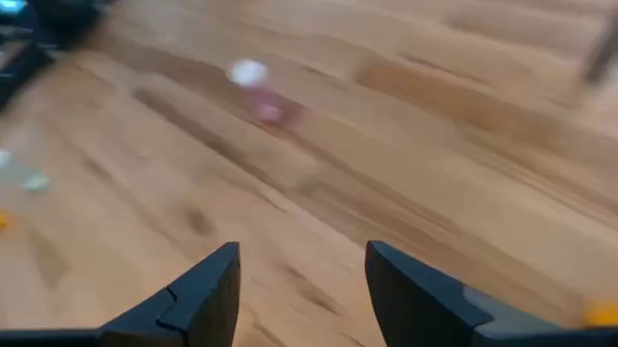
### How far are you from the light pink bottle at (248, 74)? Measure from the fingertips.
Distance is 23.6 centimeters.

